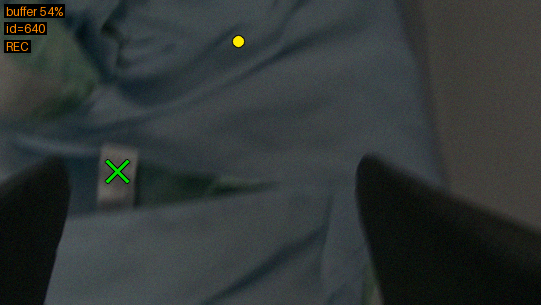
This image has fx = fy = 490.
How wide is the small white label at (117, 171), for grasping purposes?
30 millimeters
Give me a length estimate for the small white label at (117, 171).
51 millimeters
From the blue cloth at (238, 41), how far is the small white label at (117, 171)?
149 millimeters
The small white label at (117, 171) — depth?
398 millimeters
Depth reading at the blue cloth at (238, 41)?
417 millimeters
